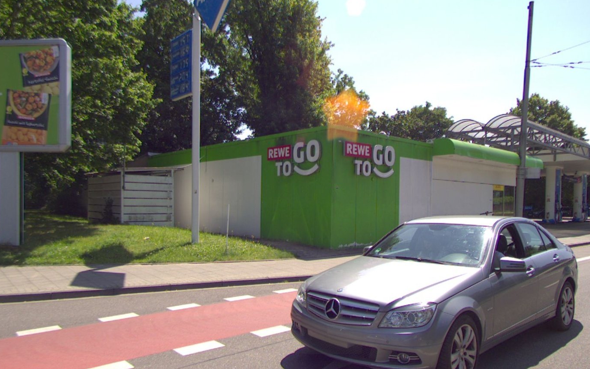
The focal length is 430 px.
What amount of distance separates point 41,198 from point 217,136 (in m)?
16.1

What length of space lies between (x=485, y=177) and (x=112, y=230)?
16.7 metres

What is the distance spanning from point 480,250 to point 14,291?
7349 mm

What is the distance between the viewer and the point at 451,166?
18580mm

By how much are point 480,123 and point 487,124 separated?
290 cm

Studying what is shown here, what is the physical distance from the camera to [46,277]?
26.9ft

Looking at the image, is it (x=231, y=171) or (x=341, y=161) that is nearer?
(x=341, y=161)

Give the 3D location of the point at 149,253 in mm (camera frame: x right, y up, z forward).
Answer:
(-3711, -1684, 10734)

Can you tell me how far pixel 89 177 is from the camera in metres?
19.2

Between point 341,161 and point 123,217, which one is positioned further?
point 123,217

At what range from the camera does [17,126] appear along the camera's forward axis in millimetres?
11232

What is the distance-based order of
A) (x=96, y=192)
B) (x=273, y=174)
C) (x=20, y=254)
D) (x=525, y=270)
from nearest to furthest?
(x=525, y=270) → (x=20, y=254) → (x=273, y=174) → (x=96, y=192)

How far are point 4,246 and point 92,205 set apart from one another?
787cm

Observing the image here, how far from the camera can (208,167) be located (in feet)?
61.7

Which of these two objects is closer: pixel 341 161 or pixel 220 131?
pixel 341 161

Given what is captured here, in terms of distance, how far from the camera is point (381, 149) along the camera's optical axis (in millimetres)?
14989

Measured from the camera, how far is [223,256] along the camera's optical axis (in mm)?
10840

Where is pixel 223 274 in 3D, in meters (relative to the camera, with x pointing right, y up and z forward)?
(-1.49, -1.81, 8.81)

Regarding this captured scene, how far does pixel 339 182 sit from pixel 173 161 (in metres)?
10.9

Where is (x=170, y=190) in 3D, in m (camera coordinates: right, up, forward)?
(-6.31, -0.30, 21.44)

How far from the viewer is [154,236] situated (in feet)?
42.5

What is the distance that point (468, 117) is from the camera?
25150mm

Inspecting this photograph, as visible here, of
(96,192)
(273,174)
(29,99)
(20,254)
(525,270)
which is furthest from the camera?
(96,192)
